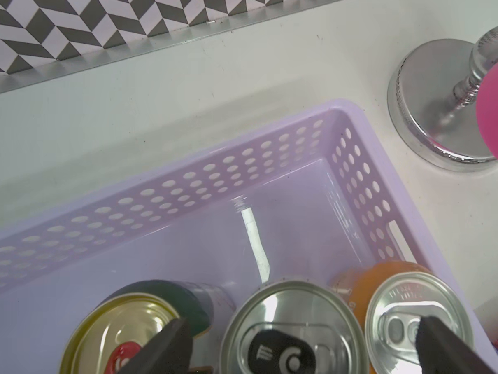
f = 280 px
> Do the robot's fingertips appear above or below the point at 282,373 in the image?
The robot's fingertips appear above the point at 282,373 in the image.
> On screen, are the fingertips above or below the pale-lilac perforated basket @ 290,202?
In the 2D image, the fingertips are below the pale-lilac perforated basket @ 290,202.
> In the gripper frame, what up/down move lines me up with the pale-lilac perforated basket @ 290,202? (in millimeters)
For the arm to point straight at the pale-lilac perforated basket @ 290,202, its up/down shift in the tool frame is 61 mm down.
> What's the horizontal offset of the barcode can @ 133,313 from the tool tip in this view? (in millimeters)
Approximately 71 mm left.
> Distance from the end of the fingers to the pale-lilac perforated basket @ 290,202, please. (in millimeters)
The fingertips are 169 mm from the pale-lilac perforated basket @ 290,202.
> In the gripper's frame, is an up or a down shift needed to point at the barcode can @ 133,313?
For pointing at the barcode can @ 133,313, the required vertical shift in the gripper frame is down.
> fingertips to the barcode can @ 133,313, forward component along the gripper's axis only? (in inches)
Something like 0.9 in.
